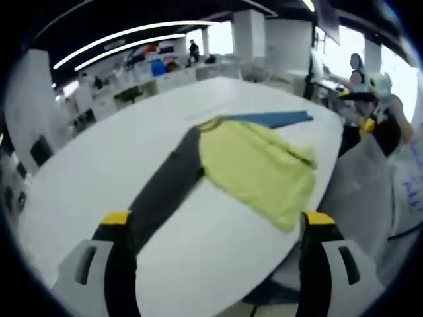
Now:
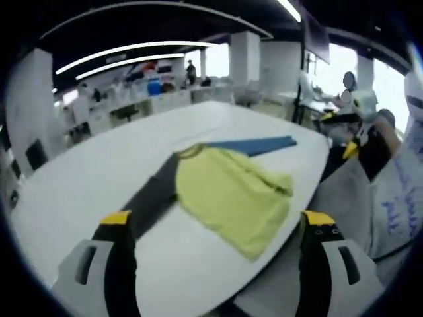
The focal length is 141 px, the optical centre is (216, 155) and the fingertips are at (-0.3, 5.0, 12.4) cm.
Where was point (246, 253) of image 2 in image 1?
[281, 226]
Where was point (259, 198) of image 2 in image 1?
[287, 170]
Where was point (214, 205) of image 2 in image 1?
[244, 178]
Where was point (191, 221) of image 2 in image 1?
[221, 195]
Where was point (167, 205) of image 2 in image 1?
[194, 180]
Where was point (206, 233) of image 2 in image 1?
[237, 206]
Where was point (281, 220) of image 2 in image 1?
[310, 192]
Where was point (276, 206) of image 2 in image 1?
[304, 178]
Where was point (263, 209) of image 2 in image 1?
[292, 181]
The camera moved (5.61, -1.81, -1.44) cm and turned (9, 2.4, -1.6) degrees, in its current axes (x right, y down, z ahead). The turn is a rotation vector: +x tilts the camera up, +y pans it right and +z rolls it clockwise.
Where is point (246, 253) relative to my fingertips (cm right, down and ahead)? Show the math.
Same point in image 1: (281, 226)
Lens distortion: too large to triangulate
Depth by eye ≈ 22.6 cm
Right of the camera ≈ 6.1 cm
Down from the camera ≈ 19.8 cm
Offset = (right, down, depth) − fingertips = (6.1, 19.8, 22.6) − (-0.3, 5.0, 12.4) = (6.4, 14.8, 10.2) cm
If I closed now, would that point be between the fingertips? no
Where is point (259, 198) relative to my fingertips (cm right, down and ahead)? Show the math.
Same point in image 1: (287, 170)
Lens distortion: too large to triangulate
Depth by eye ≈ 34.4 cm
Right of the camera ≈ 11.2 cm
Down from the camera ≈ 11.4 cm
Offset = (right, down, depth) − fingertips = (11.2, 11.4, 34.4) − (-0.3, 5.0, 12.4) = (11.5, 6.4, 22.0) cm
If I closed now, would that point be between the fingertips? no
